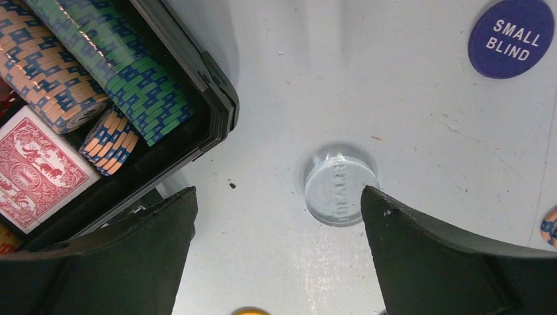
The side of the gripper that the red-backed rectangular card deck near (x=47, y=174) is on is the left.
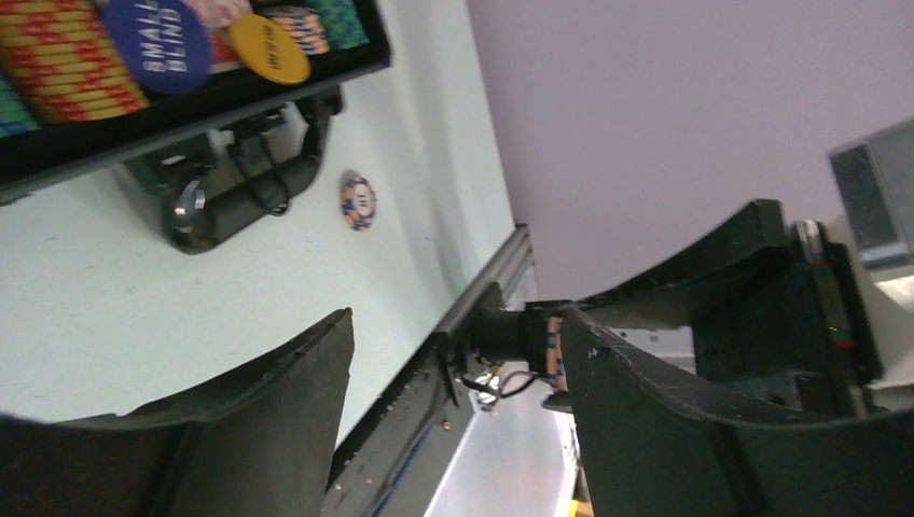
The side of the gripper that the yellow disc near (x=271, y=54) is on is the left.
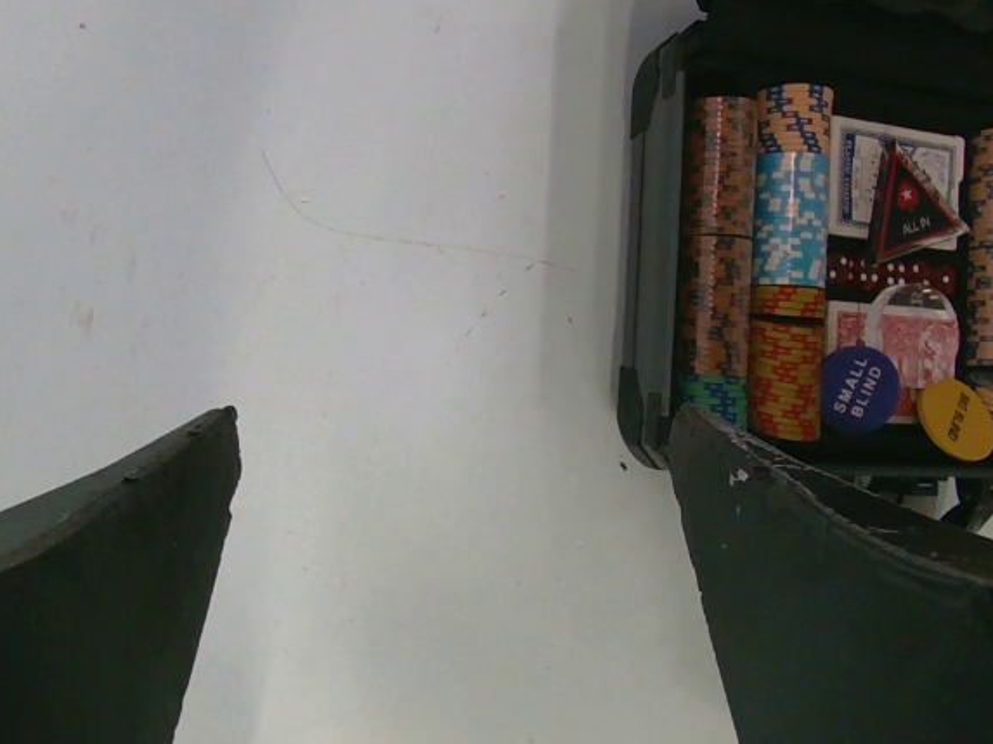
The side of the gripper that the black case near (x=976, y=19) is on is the right.
